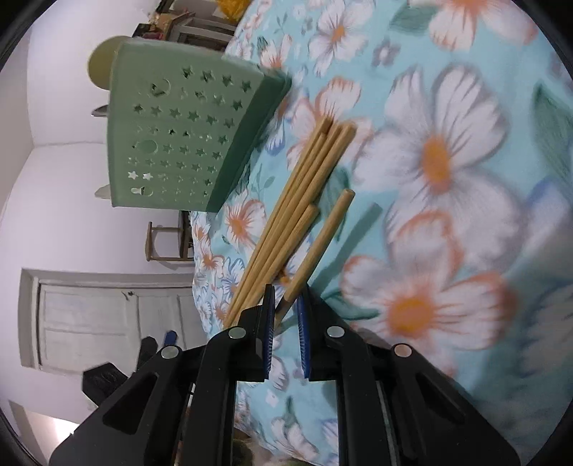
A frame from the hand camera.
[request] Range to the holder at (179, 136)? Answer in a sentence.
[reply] Along the camera's viewing axis, the holder at (179, 136) is 165 mm out.
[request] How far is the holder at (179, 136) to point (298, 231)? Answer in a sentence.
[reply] As the crow flies, the holder at (179, 136) to point (298, 231) is 139 mm.
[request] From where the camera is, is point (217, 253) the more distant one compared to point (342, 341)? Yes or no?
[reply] yes
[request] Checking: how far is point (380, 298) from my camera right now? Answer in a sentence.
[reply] Measured from the camera, point (380, 298) is 80 mm away.
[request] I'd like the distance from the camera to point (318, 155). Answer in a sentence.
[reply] The distance between the lens and point (318, 155) is 109 mm.
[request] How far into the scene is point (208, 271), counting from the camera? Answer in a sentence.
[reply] Point (208, 271) sits 280 mm from the camera.
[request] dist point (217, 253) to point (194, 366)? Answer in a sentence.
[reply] As the crow flies, point (217, 253) to point (194, 366) is 195 mm.
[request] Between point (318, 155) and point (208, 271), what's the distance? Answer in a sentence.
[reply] The actual distance between point (318, 155) and point (208, 271) is close to 226 mm.
